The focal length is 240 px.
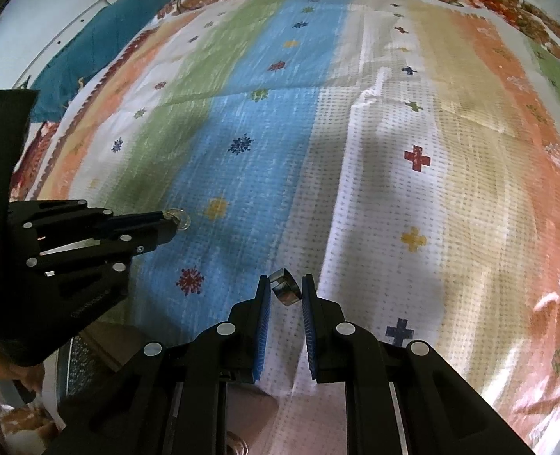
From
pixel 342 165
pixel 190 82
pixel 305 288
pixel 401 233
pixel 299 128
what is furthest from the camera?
pixel 190 82

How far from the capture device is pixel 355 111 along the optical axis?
0.561 feet

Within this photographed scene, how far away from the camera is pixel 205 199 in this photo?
0.183 metres

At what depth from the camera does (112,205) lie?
208 millimetres

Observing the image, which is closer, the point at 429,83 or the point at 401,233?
the point at 401,233

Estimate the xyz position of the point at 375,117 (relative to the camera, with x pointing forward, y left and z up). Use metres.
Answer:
(0.164, -0.074, 0.087)

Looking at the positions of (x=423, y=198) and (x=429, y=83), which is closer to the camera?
(x=423, y=198)

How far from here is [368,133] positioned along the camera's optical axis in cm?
16.1

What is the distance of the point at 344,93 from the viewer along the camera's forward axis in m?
0.181

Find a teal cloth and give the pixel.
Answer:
(107, 38)

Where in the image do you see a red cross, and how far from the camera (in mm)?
[417,158], 145 mm

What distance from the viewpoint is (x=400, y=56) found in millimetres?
187

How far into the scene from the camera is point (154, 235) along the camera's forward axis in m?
0.145

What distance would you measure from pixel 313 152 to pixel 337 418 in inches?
7.12

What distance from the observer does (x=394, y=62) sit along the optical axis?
184 mm

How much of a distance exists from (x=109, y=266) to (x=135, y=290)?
3.52 inches

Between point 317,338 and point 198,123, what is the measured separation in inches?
8.90

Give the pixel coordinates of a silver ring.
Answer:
(287, 290)

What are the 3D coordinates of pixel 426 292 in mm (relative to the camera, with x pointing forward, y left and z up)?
(119, -86, -38)

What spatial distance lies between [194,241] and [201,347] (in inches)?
4.51
